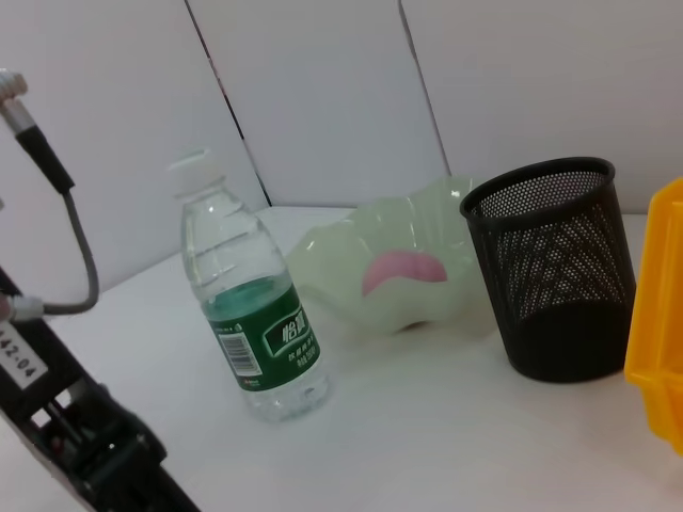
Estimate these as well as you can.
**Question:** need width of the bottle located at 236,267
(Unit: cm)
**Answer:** 5.7 cm

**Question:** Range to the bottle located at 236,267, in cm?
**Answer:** 39.0 cm

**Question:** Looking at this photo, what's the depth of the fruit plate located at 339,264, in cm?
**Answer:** 57.2 cm

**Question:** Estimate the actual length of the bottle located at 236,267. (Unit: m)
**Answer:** 0.177 m

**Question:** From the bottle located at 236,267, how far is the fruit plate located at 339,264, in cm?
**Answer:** 19.2 cm

